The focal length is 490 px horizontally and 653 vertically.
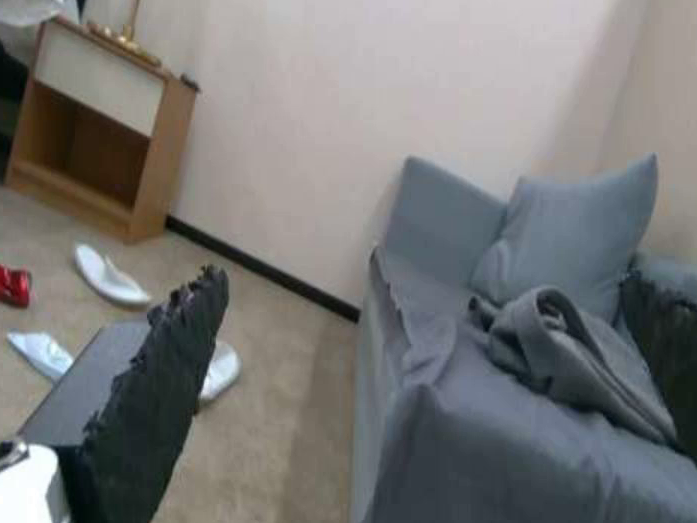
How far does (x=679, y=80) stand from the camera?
158.3cm

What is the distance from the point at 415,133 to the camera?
1.995 metres

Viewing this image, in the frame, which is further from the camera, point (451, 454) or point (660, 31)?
point (660, 31)

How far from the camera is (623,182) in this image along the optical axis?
1.336 meters

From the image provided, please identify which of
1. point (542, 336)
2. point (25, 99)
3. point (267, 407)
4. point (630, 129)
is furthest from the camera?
point (630, 129)

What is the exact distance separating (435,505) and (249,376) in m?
0.765

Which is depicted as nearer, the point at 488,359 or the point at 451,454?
the point at 451,454

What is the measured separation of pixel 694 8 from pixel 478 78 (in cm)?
76.4

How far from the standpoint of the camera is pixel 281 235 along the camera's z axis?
2032mm

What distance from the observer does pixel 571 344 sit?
2.331 feet

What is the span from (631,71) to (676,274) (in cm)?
103.8

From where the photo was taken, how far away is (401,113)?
1.992 metres

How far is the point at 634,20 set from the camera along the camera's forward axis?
6.414 ft

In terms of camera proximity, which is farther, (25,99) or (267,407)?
(25,99)

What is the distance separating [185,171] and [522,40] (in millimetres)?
1421

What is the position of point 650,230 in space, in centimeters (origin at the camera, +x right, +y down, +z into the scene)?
(100.5, -7.8, 153.7)

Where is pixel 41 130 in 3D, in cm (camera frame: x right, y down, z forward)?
(-101.0, -32.2, 169.7)

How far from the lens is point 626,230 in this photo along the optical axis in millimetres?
1298

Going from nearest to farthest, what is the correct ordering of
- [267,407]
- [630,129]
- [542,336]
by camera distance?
[542,336], [267,407], [630,129]

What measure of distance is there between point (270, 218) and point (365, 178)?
0.408 metres

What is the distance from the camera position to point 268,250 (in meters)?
2.036

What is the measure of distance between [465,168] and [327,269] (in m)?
0.655

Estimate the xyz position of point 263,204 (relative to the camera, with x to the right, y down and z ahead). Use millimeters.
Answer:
(-342, -171, 2023)
